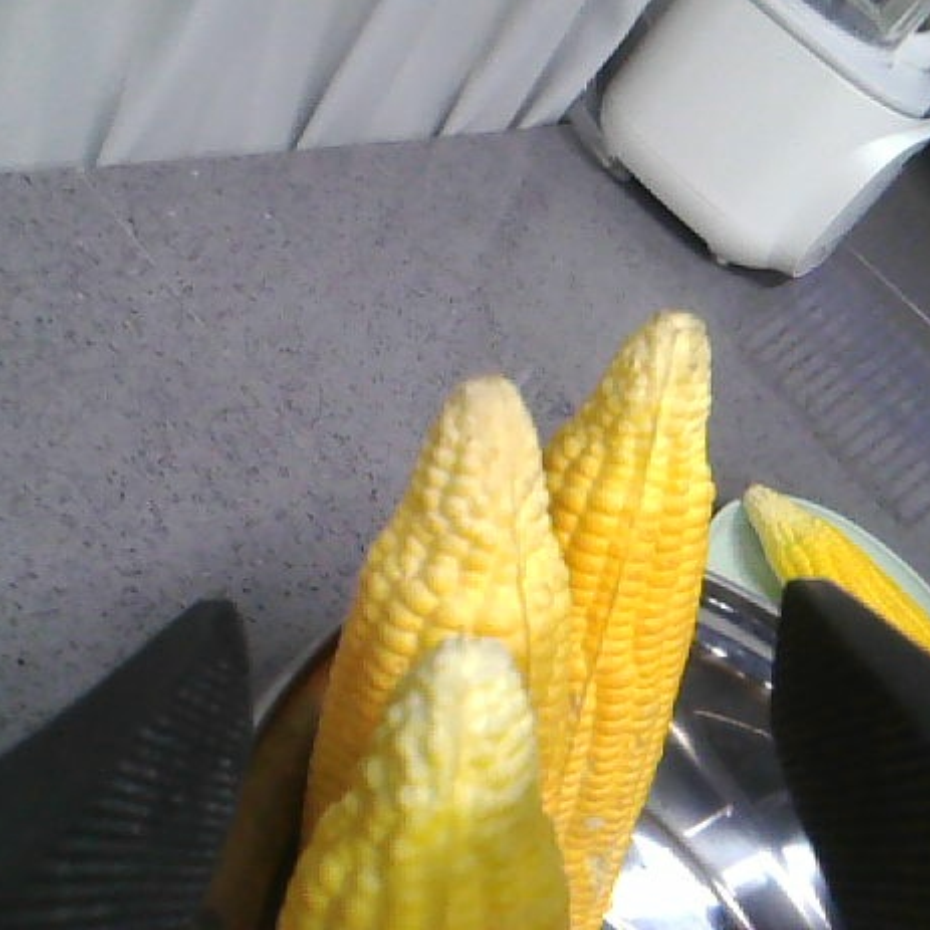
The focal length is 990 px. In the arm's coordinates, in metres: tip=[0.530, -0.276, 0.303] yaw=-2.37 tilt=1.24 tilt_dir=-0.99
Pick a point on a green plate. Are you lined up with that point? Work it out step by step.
Green plate: pixel (736, 557)
Spot straight below the gripper: (487, 678)
Gap right in the image ≈ 0.248 m
Gap up in the image ≈ 0.242 m
Image right, in the arm's axes = (cos(yaw), sin(yaw)) = (cos(-2.37), sin(-2.37)) = (-0.717, -0.697)
Image up, in the arm's axes = (-sin(yaw), cos(yaw)) = (0.697, -0.717)
Move = gap right × image right + gap up × image up = 0.248 × (-0.717, -0.697) + 0.242 × (0.697, -0.717) = (-0.009, -0.346) m
New position = tip + move = (0.530, -0.276) + (-0.009, -0.346) = (0.521, -0.622) m
Distance to move = √((-0.009)² + (-0.346)²) = 0.346 m
Lined up (within 0.02 m)? 0.346 ≥ 0.02, so no
